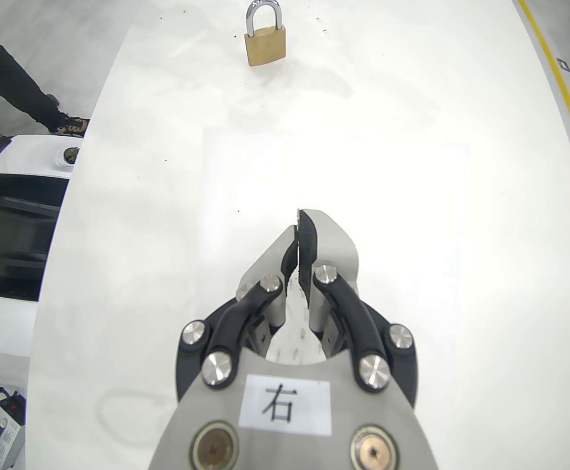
Between the spot at pixel [283, 266] and the spot at pixel [107, 408], which is at greater depth?
The spot at pixel [107, 408].
Is distance camera to the spot at pixel [444, 210] smaller than 0.4 metres? Write 1 for yes and 0 for no.
1
Along the viewing direction, how far away is the spot at pixel [88, 143]?
0.208 metres.
